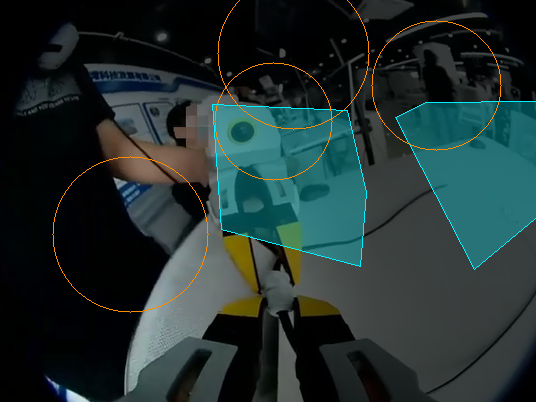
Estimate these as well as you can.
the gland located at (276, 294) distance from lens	4 inches
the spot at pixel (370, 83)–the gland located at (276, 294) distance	213 inches
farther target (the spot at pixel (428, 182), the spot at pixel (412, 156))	the spot at pixel (412, 156)
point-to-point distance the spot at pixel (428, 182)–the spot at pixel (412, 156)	9 inches
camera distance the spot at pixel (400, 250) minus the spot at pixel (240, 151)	4 inches
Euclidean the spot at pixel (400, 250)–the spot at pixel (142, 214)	62 inches
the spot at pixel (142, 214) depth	48 inches
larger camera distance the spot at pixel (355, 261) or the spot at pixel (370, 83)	the spot at pixel (370, 83)
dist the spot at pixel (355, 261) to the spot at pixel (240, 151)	11 inches
